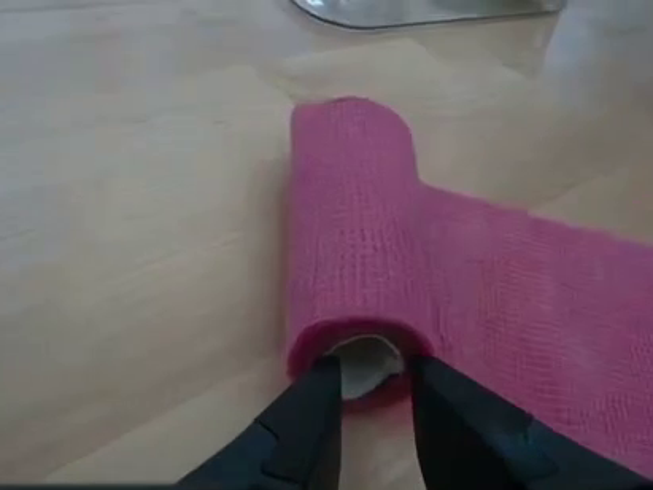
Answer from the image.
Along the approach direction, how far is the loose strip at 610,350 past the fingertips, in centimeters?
Approx. 5.4 cm.

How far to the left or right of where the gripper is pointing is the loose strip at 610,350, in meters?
Right by 0.082 m.

